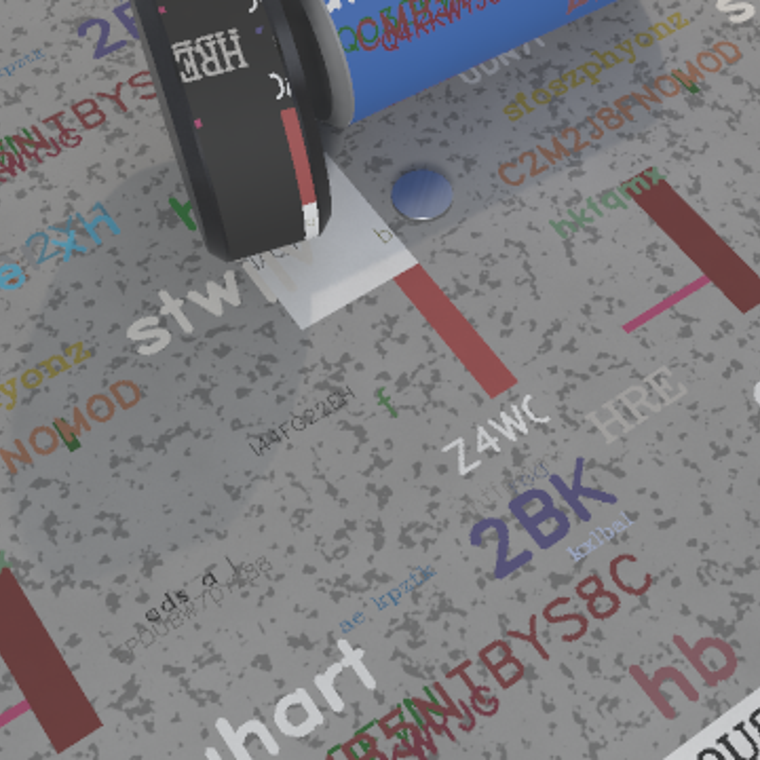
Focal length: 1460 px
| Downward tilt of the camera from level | 60 degrees |
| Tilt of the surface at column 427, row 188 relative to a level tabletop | 0 degrees |
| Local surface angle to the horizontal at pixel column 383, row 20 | 57 degrees |
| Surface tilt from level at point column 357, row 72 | 78 degrees |
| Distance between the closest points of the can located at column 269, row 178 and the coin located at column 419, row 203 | 23 mm |
